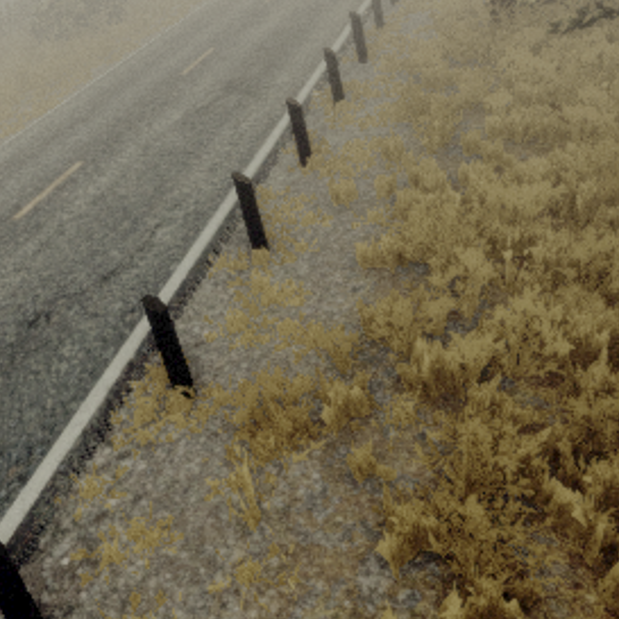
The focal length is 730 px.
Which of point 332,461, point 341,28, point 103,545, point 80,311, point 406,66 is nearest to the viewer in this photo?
point 103,545

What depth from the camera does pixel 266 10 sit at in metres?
21.3

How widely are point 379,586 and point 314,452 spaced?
49.4 inches

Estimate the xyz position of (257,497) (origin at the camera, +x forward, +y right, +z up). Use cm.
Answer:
(552, -43, -137)

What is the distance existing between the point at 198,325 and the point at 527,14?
9.35m

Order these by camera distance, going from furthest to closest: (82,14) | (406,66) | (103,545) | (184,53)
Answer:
(82,14)
(184,53)
(406,66)
(103,545)

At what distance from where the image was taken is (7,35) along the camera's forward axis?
32733 millimetres

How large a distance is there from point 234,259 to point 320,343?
240 cm

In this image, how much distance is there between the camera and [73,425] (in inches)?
250

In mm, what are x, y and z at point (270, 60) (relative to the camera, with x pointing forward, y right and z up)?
(15952, -911, 5620)

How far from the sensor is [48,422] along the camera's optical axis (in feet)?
21.0

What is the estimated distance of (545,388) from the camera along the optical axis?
241 inches

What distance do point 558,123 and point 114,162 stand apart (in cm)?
689

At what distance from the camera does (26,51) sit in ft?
89.2

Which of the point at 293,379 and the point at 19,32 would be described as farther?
the point at 19,32

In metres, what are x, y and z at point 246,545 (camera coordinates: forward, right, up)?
(5.18, -0.48, -1.60)

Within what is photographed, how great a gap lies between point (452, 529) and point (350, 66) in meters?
11.9

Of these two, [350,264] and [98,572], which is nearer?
[98,572]

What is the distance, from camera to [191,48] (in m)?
19.1

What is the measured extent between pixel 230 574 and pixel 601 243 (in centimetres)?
410

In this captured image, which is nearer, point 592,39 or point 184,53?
point 592,39

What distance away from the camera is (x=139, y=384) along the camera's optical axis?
21.9 ft

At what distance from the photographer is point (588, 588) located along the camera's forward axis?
4752mm
